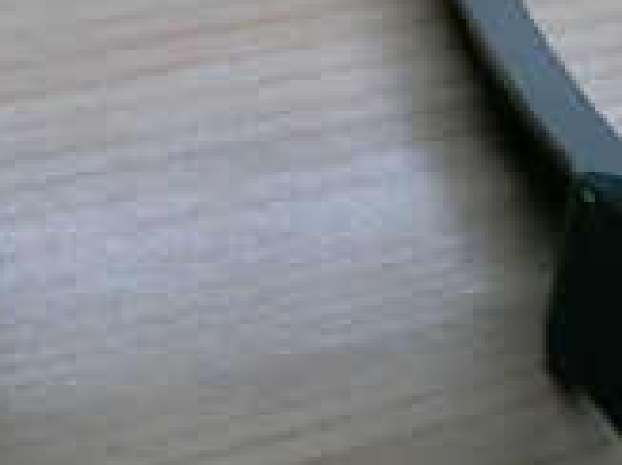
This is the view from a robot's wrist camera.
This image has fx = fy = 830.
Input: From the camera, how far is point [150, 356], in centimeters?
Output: ~10.0 cm
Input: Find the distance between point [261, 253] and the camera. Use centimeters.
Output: ~10.9 cm
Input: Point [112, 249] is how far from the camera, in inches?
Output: ~4.1 in
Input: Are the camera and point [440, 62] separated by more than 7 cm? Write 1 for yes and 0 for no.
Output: 1
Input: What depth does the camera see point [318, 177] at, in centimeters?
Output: ~11.5 cm
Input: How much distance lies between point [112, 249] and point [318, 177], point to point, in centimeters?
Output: ~3.0 cm
